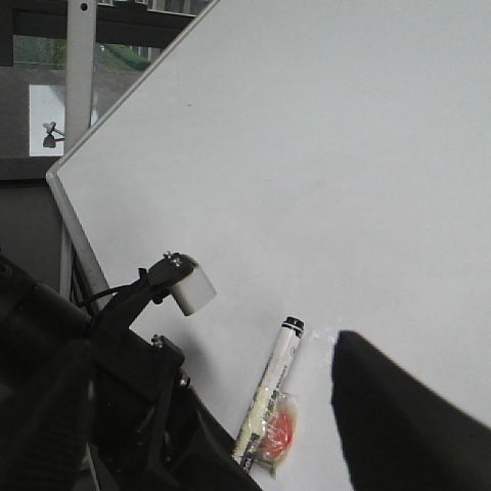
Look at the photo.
- Advance the TCP 7 cm along its approach direction: would it remain short of the marker?
- yes
- With depth held fixed, what translation aligns the gripper with the marker? Answer in centimeters. A rough figure will do.
- The offset is 3 cm right and 17 cm down.
